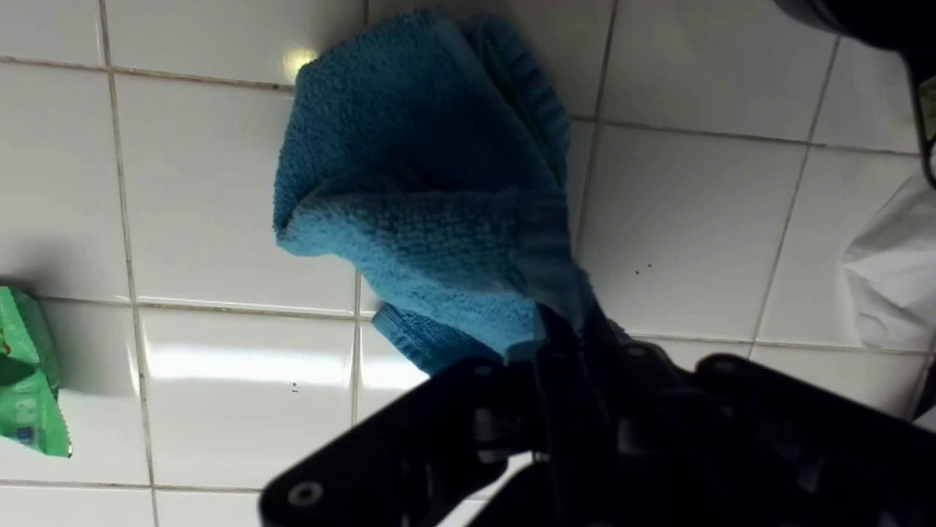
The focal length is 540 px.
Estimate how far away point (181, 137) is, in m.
0.249
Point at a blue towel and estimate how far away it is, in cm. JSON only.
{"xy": [420, 174], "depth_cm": 22.2}
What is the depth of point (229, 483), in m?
0.310
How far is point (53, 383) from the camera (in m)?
0.258
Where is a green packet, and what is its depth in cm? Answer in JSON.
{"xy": [31, 414], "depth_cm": 25.4}
